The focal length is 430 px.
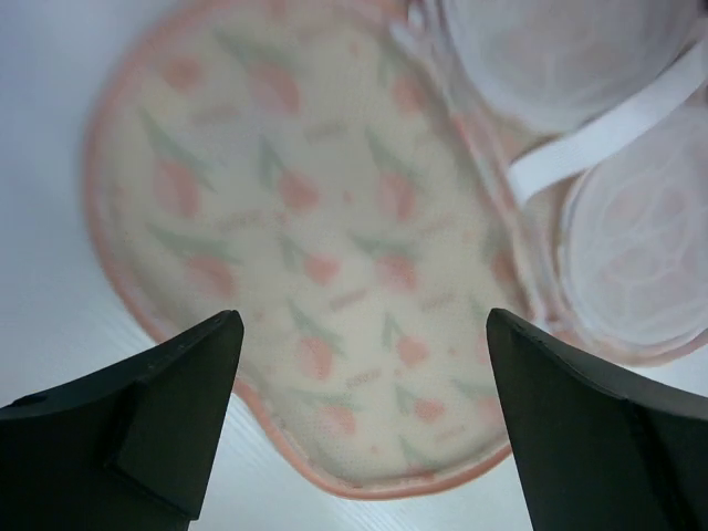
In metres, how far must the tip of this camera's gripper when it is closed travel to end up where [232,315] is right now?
0.044

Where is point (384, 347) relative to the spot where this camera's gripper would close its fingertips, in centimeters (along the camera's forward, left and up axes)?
(11.0, -1.4, -3.0)

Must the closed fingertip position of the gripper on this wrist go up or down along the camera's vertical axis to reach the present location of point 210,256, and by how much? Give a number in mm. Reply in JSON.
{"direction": "up", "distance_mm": 24}

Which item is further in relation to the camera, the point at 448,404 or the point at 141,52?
the point at 448,404

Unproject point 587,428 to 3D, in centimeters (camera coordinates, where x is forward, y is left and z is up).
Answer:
(8.2, -4.4, -3.1)

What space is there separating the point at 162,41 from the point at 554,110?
195 millimetres

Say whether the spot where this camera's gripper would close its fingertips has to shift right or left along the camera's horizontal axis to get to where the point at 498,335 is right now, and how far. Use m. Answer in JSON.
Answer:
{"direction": "right", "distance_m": 0.043}

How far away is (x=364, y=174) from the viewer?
0.753ft

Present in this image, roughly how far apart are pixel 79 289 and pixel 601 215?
29.7cm

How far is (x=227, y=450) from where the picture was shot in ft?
0.842

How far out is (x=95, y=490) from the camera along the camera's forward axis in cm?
7.2

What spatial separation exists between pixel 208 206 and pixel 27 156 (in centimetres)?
8.2

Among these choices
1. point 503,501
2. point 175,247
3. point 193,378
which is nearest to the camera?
point 193,378

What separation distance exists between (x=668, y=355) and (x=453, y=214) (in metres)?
0.197

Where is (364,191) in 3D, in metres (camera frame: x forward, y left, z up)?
(0.232, -0.003, 0.040)

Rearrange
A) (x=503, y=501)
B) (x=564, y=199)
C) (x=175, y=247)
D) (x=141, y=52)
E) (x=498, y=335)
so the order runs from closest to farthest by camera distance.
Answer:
(x=498, y=335), (x=141, y=52), (x=175, y=247), (x=564, y=199), (x=503, y=501)

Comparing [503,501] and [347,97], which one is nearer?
[347,97]

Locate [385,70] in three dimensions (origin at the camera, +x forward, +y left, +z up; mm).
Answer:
(217, -13, 99)

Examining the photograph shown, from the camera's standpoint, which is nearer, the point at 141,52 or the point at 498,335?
the point at 498,335

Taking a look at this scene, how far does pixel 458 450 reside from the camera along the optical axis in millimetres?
292

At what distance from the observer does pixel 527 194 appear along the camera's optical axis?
9.41 inches

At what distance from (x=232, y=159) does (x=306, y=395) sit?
141 millimetres

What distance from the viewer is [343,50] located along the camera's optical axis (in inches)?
8.31

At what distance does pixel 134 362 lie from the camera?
0.322 ft

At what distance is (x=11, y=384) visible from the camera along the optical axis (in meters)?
0.221

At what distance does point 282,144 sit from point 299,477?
20.2 cm

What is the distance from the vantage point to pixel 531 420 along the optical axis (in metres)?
0.110
